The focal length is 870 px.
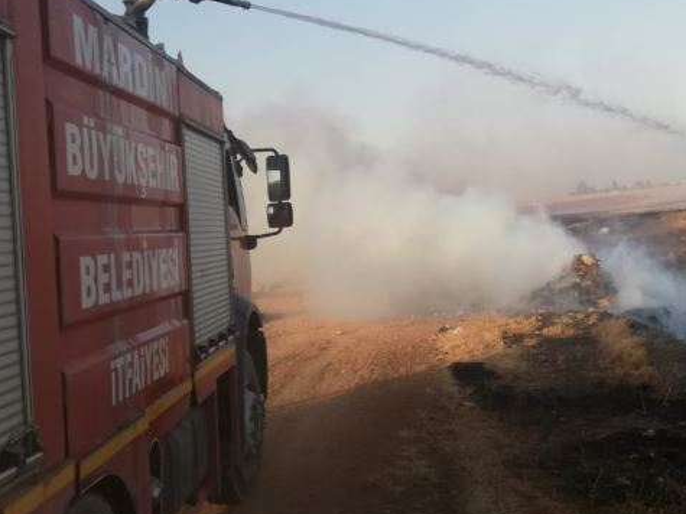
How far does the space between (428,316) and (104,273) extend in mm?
15070

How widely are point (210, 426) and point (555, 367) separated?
6.92m

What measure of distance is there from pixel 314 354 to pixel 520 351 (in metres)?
3.47

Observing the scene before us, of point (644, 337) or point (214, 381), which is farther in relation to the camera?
point (644, 337)

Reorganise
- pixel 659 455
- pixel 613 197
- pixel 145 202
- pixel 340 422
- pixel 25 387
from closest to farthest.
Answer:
pixel 25 387
pixel 145 202
pixel 659 455
pixel 340 422
pixel 613 197

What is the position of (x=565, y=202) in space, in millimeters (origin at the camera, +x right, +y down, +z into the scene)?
(15945, -3858, 60835)

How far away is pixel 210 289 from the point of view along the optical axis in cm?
608

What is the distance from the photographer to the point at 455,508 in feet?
22.9

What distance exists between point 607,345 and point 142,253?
914 cm

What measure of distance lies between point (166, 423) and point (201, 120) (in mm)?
2252

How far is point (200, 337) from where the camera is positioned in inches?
225

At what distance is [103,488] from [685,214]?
123 ft

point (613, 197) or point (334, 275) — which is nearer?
point (334, 275)

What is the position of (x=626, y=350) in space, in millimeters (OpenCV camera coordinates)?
(3794, 1253, 11422)

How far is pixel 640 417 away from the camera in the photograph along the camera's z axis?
8.75 meters

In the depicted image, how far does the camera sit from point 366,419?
32.4 feet

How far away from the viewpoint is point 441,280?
2191 centimetres

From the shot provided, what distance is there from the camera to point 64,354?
3.55m

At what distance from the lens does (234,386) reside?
22.3ft

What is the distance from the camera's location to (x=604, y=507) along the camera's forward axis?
262 inches

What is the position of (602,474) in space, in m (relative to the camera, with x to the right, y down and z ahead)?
(2.19, 1.82, 7.25)

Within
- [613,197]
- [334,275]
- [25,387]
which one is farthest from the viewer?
[613,197]

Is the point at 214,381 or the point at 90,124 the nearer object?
the point at 90,124
